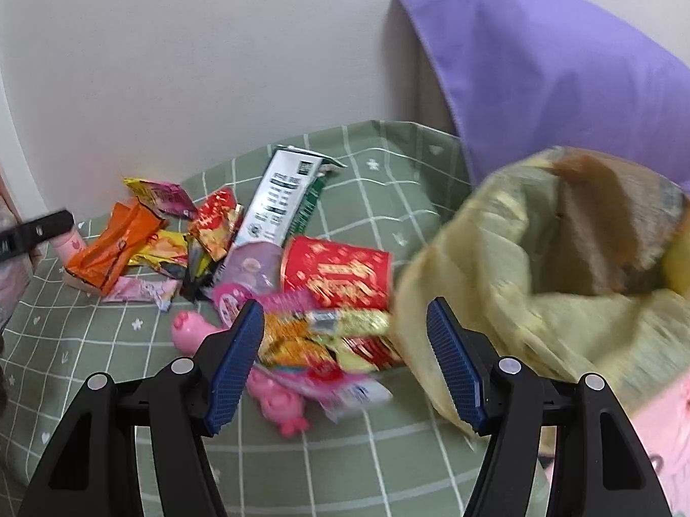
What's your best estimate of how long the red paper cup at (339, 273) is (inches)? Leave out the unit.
3.4
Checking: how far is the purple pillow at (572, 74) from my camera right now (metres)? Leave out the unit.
0.242
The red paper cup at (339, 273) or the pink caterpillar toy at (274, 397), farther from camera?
red paper cup
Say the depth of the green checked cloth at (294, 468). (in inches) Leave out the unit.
6.7
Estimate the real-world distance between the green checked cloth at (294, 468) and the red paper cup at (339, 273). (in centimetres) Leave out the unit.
15.4
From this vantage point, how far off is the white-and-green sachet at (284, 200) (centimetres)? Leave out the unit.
30.3
